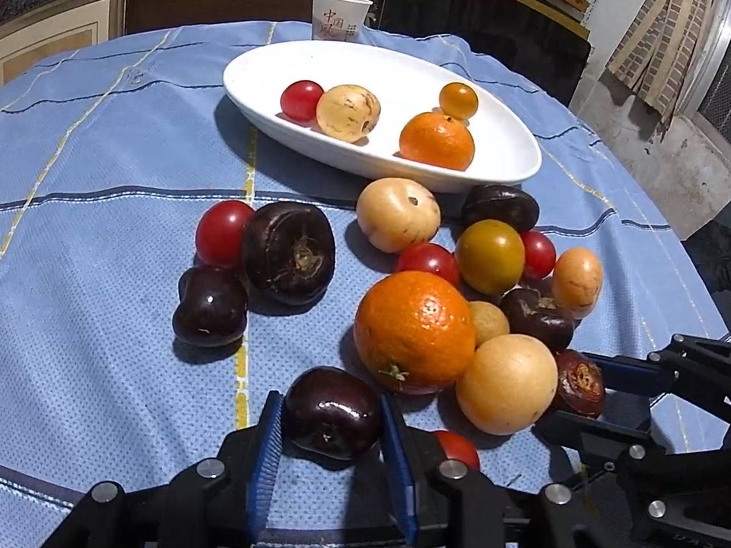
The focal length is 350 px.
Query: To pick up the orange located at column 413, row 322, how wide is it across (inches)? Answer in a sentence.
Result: From the image, the width of the orange located at column 413, row 322 is estimated at 1.7 inches.
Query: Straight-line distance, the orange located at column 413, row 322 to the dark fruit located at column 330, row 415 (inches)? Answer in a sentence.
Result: The orange located at column 413, row 322 and the dark fruit located at column 330, row 415 are 1.6 inches apart.
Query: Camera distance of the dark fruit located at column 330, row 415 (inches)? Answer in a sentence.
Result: The depth of the dark fruit located at column 330, row 415 is 4.2 inches.
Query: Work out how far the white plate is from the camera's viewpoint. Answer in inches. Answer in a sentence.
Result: The camera sees the white plate at a depth of 11.9 inches.
